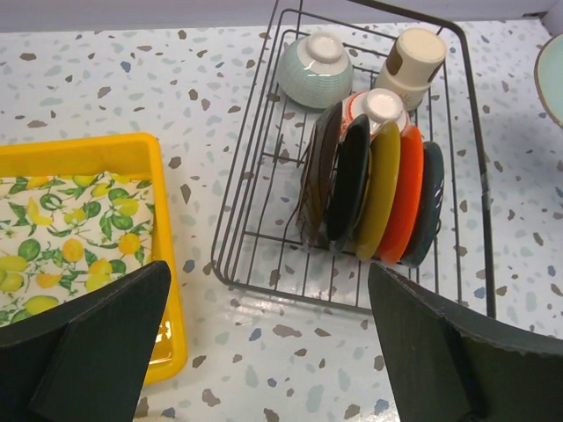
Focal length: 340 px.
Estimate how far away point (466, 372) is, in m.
0.069
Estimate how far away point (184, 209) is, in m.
0.404
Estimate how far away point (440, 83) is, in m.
0.573
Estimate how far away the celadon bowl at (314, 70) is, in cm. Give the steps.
True size ≈ 9.9 cm
Opposite edges: (281, 89), (348, 55)
Size in the image = √((348 - 281)² + (89 - 55)²) = 75 px
Distance = focal length × true size / size in the image = 340 × 9.9 / 75 = 44.9 cm
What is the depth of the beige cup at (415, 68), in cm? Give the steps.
True size ≈ 6.6 cm
Opposite edges: (389, 54), (433, 78)
Size in the image = √((433 - 389)² + (78 - 54)²) = 50 px
Distance = focal length × true size / size in the image = 340 × 6.6 / 50 = 44.9 cm
